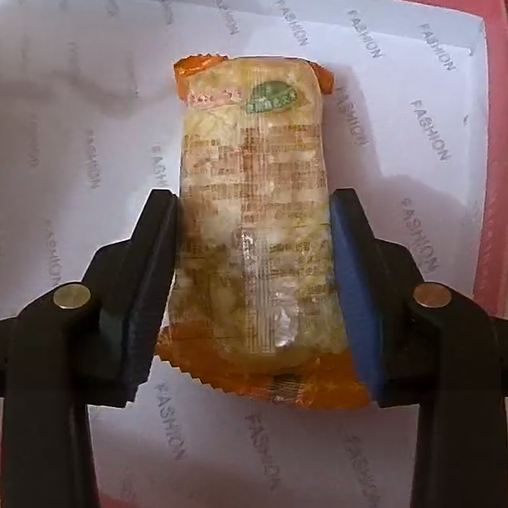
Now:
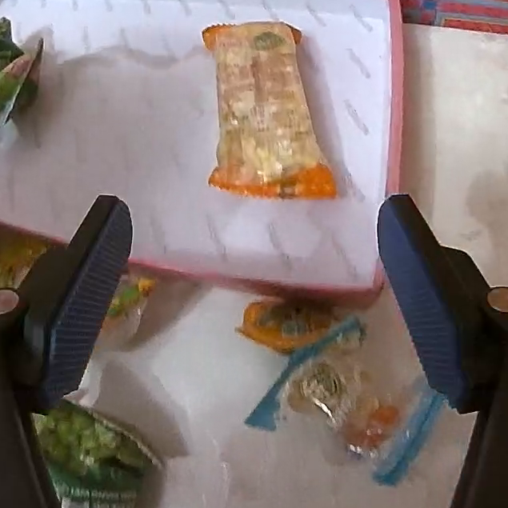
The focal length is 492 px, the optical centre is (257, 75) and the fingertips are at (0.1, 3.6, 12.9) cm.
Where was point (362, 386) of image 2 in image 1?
out of view
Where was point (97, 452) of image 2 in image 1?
out of view
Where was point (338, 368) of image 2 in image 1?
out of view
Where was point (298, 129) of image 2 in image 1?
[312, 280]
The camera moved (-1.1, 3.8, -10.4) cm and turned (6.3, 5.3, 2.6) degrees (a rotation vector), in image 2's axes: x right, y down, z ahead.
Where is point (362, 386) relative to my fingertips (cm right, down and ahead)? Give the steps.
Match in image 1: out of view, so can't triangulate
Depth by eye ≈ 13.9 cm
Right of the camera ≈ 3.5 cm
Down from the camera ≈ 10.5 cm
From the fingertips = (right, down, depth) − fingertips = (3.5, 10.5, 13.9) − (0.1, 3.6, 12.9) = (3.4, 6.9, 1.0) cm
If I closed now, would that point be between the fingertips? no
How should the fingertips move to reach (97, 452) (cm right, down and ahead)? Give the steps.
Match in image 1: out of view, so can't triangulate
Depth by eye ≈ 12.0 cm
Right of the camera ≈ -5.3 cm
Down from the camera ≈ 12.4 cm
From the fingertips = (right, down, depth) − fingertips = (-5.3, 12.4, 12.0) − (0.1, 3.6, 12.9) = (-5.4, 8.8, -0.9) cm
If I closed now, would that point be between the fingertips? no
